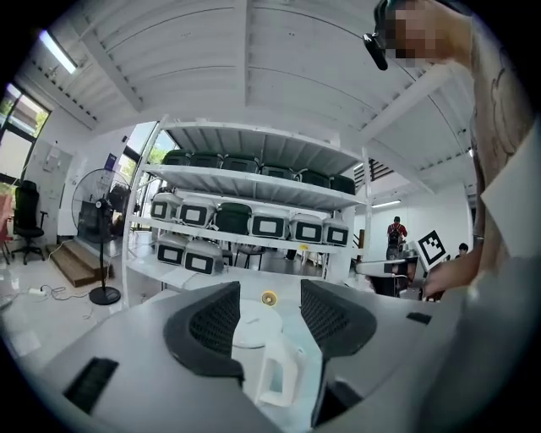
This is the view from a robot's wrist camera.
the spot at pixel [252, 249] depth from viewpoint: 90.9 inches
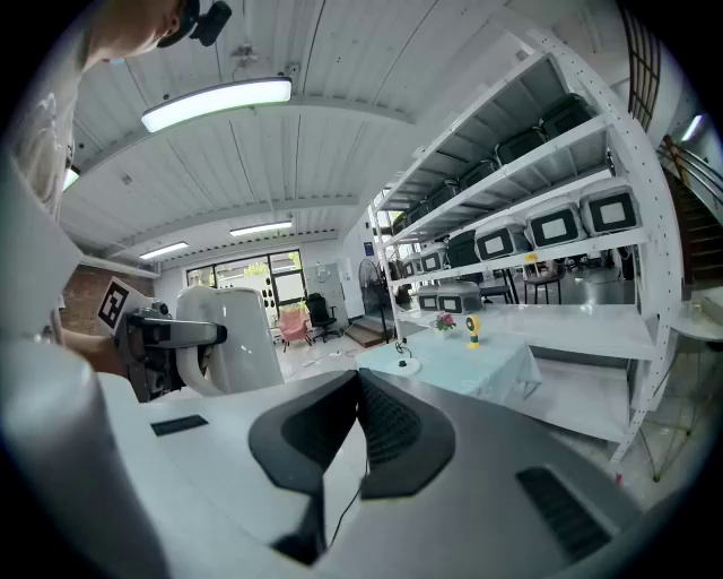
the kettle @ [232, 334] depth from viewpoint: 9.4 inches
